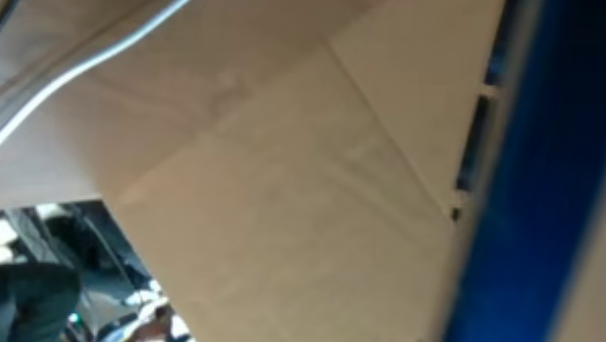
The camera sees point 324,161 at a depth of 95.3 centimetres.
Measured from the camera, point 297,265 sits behind point 127,13 by 40.5 centimetres.
Point 338,188 lies at roughly 94.5 centimetres from the camera.
The distance from the camera to point 90,247 is 305.2 centimetres.
The depth at point 116,92 is 68.3 centimetres.
Measured in 3D, the distance from point 90,247 to point 324,161 is 233.9 centimetres.
Point 356,322 lies at roughly 92.8 centimetres from the camera.
